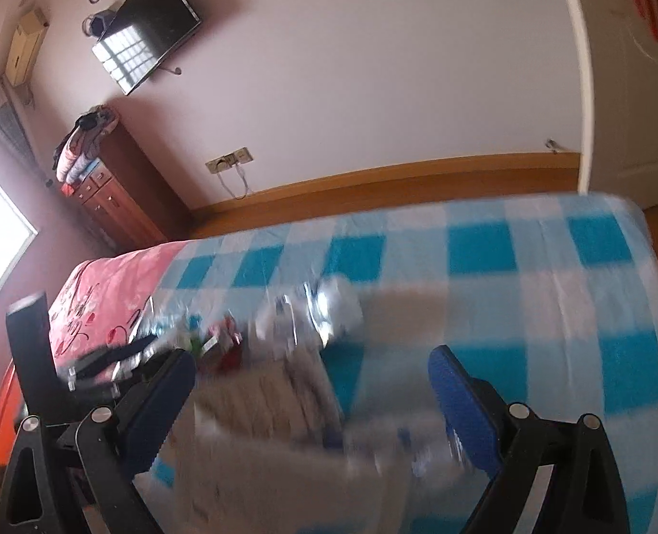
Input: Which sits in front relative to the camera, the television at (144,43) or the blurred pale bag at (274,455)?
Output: The blurred pale bag.
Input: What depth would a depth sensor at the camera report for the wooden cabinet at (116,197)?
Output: 1.652 metres.
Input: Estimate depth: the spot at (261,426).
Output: 0.148 metres.
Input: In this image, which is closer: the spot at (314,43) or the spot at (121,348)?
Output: The spot at (121,348).
